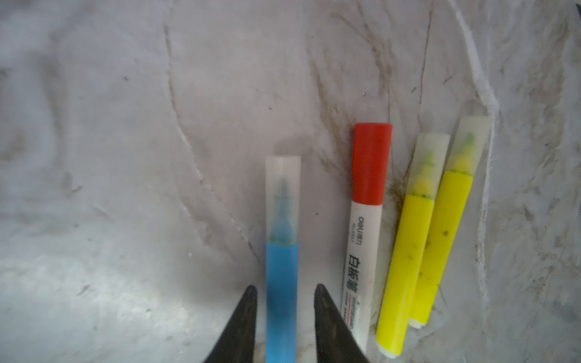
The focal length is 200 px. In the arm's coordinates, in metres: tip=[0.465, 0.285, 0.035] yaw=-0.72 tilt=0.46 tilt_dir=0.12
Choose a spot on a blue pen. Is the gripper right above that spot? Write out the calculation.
Blue pen: pixel (281, 276)
Where the gripper would land: (283, 295)
Gap right in the image ≈ -0.002 m
Gap up in the image ≈ 0.009 m
Image right, in the arm's axes = (cos(yaw), sin(yaw)) = (cos(-0.72), sin(-0.72)) = (0.752, -0.659)
Image up, in the arm's axes = (-sin(yaw), cos(yaw)) = (0.659, 0.752)
Move = gap right × image right + gap up × image up = -0.002 × (0.752, -0.659) + 0.009 × (0.659, 0.752) = (0.004, 0.008) m
Target = tip + move = (0.465, 0.285) + (0.004, 0.008) = (0.469, 0.293) m
Length of the move = √(0.004² + 0.008²) = 0.009 m
Lined up (within 0.02 m)? 0.009 < 0.02, so yes
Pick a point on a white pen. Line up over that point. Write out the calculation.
White pen: pixel (362, 251)
Where the gripper would land: (283, 295)
Gap right in the image ≈ 0.043 m
Gap up in the image ≈ 0.013 m
Image right, in the arm's axes = (cos(yaw), sin(yaw)) = (cos(-0.72), sin(-0.72)) = (0.752, -0.659)
Image up, in the arm's axes = (-sin(yaw), cos(yaw)) = (0.659, 0.752)
Move = gap right × image right + gap up × image up = 0.043 × (0.752, -0.659) + 0.013 × (0.659, 0.752) = (0.041, -0.019) m
Target = tip + move = (0.465, 0.285) + (0.041, -0.019) = (0.506, 0.266) m
Length of the move = √(0.041² + (-0.019)²) = 0.045 m
Lined up already (within 0.02 m)? 0.045 ≥ 0.02, so no
